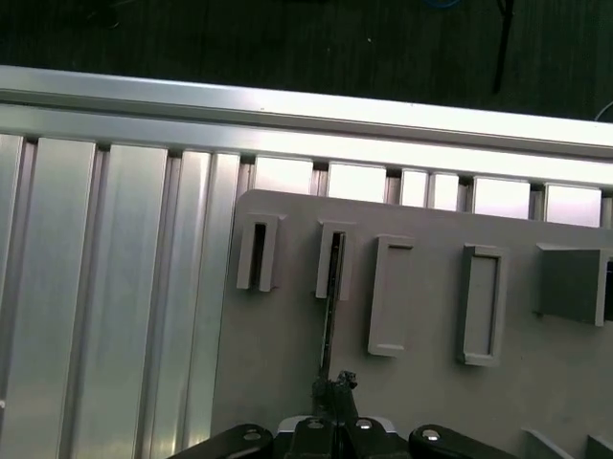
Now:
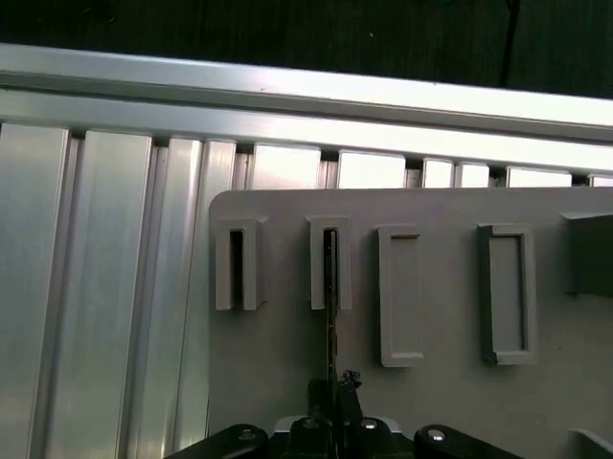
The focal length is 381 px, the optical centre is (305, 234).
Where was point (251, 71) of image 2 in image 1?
[253, 93]
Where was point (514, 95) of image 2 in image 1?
[483, 113]
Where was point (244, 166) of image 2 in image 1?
[247, 175]
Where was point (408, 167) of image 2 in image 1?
[389, 176]
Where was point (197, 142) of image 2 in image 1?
[207, 154]
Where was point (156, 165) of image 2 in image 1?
[170, 174]
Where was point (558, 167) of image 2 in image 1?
[520, 177]
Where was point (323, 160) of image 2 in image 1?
[315, 169]
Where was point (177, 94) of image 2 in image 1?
[189, 112]
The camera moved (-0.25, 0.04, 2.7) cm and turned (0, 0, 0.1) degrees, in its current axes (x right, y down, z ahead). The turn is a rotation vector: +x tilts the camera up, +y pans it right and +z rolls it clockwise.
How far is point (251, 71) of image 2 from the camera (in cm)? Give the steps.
Match in image 1: (253, 93)
Lens distortion: small
With the camera's turn undone = (253, 93) rotated by (0, 0, -0.1) degrees = (253, 93)
Shift in y = 93 - 71 = 22 px
Pixels from centre = 93 - 234 = -141 px
Depth = (focal length * move down - pixels from centre * move ahead) / shift = (381 * 0.04 - (-141) * 2.7) / 22 = (15.24 - (-380.7)) / 22 = 395.94 / 22 = 18.0 cm
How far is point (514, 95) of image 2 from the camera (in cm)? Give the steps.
Match in image 1: (483, 113)
Lens distortion: small
With the camera's turn undone = (483, 113) rotated by (0, 0, -0.1) degrees = (483, 113)
Shift in x = 483 - 514 = -31 px
Pixels from centre = 483 - 305 = 178 px
Depth = (focal length * move right - pixels from centre * move ahead) / shift = (381 * (-0.25) - 178 * 2.7) / (-31) = (-95.25 - 480.6) / (-31) = -575.85 / (-31) = 18.6 cm
